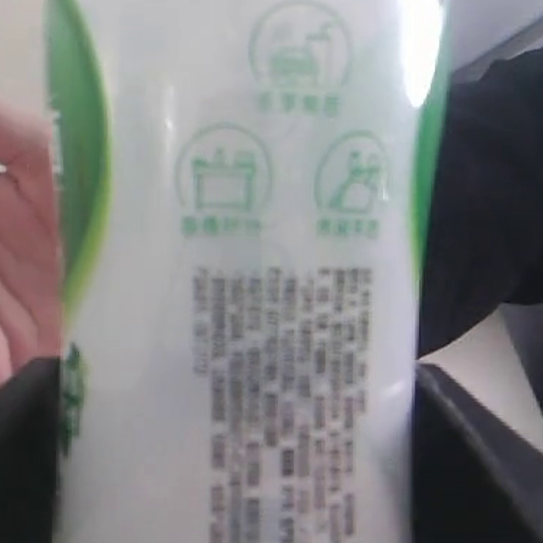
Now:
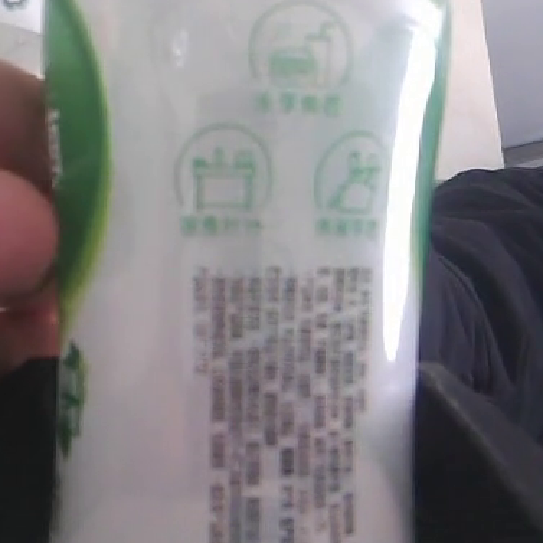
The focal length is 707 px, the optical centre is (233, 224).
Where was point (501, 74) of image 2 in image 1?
out of view
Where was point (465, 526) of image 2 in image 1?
on the gripper
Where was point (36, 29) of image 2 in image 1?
out of view
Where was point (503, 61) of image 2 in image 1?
out of view
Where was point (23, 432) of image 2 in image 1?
on the gripper
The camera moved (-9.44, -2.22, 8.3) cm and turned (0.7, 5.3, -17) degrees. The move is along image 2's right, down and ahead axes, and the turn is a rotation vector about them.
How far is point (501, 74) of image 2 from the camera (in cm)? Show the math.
Same point in image 1: out of view, so can't triangulate
Depth by eye: about 82.9 cm
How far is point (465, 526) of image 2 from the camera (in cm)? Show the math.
Same point in image 1: it moves with the camera, so can't triangulate
Depth by eye: about 9.2 cm
